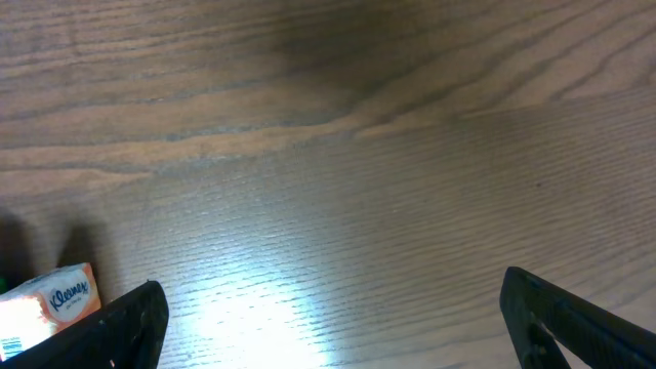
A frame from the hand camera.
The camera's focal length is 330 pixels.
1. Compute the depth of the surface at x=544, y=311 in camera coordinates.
0.077 meters
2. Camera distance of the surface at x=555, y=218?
0.245 meters
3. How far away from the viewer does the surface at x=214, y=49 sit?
0.216 meters
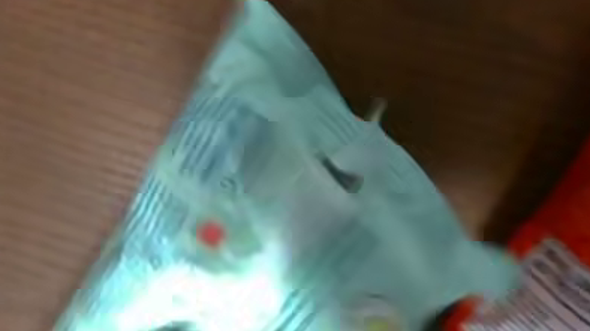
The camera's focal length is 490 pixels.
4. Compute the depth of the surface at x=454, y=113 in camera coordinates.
0.121 meters
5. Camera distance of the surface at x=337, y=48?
0.121 meters
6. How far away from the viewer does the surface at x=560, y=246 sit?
0.102 meters
